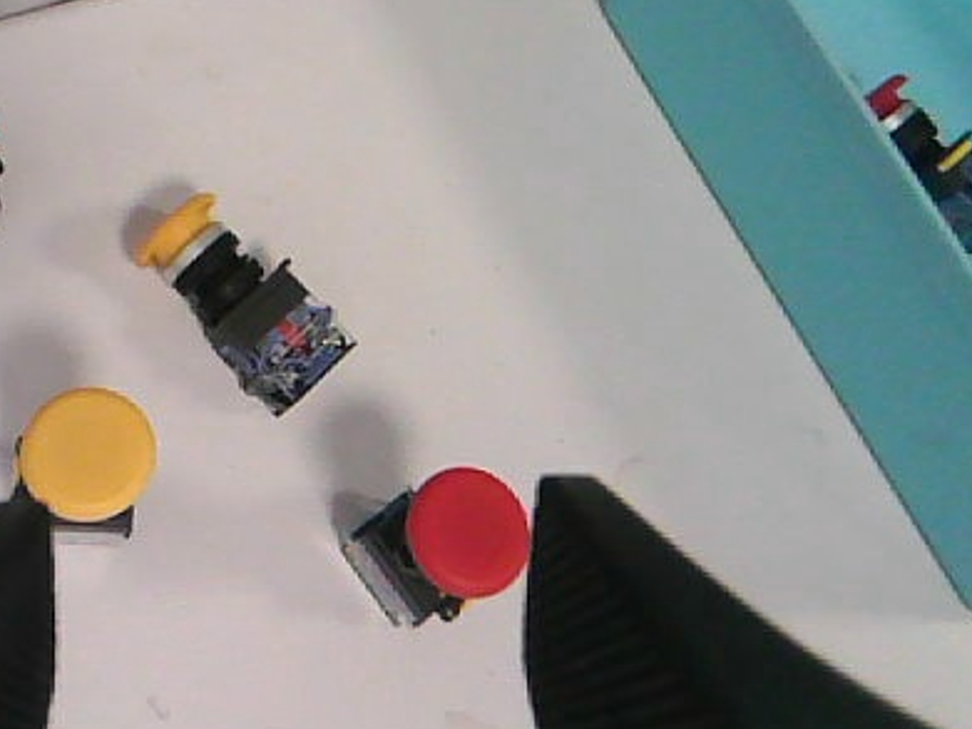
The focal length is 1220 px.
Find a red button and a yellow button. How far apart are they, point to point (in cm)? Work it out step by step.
Red button: pixel (466, 516), depth ≈ 36.4 cm
Yellow button: pixel (85, 456), depth ≈ 34.4 cm
Offset across the image ≈ 11.2 cm
Depth offset = 36.4 − 34.4 = 2.0 cm
Straight-line distance = √(offset across the image² + depth offset²) = √(11.2² + 2.0²) = 11.4 cm
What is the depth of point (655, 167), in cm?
51.6
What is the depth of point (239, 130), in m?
0.48
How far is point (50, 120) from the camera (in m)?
0.46
